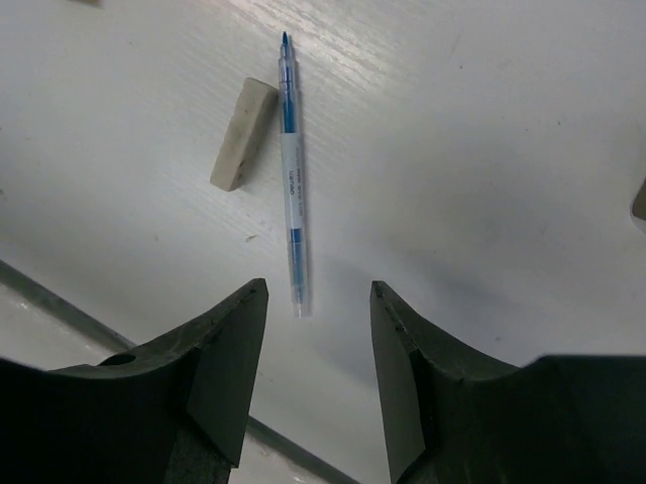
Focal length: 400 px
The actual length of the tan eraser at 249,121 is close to 5 centimetres.
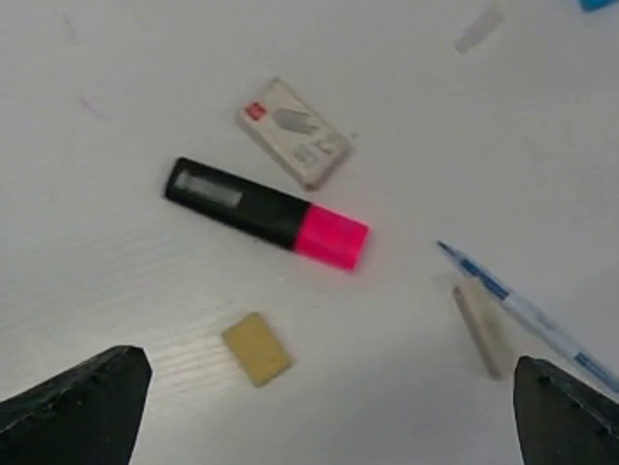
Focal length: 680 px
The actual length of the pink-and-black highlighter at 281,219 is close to 10 centimetres.
